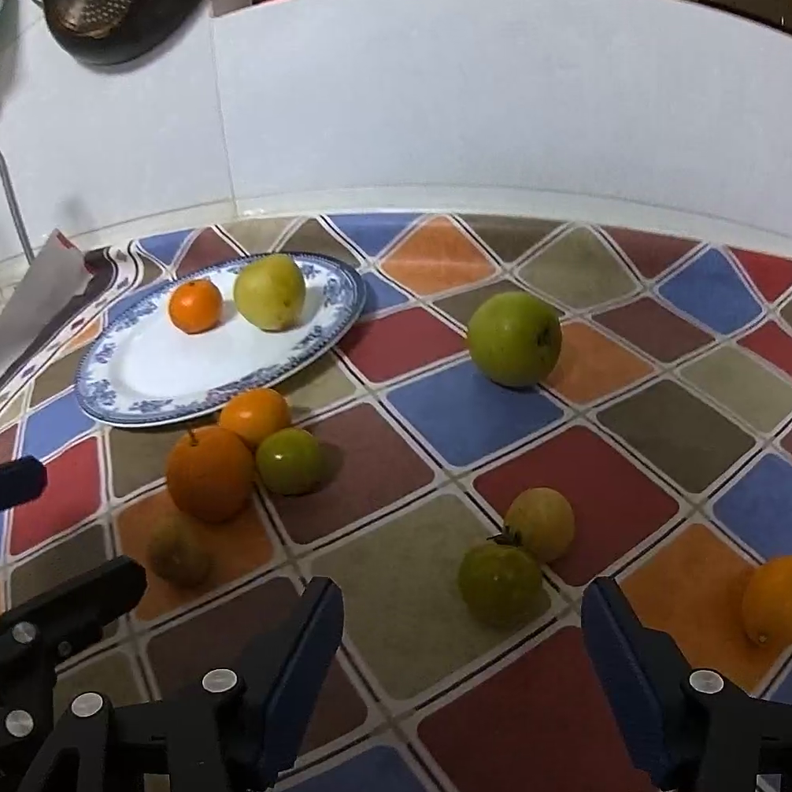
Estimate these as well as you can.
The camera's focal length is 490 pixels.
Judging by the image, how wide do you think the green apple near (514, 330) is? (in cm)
~4.8 centimetres.
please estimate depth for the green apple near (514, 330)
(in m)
~0.230 metres.
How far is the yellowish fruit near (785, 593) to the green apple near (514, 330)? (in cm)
~16.7 centimetres.
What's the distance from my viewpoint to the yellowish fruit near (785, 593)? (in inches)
~5.5 inches.
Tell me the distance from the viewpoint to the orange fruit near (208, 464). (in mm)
~176 millimetres.
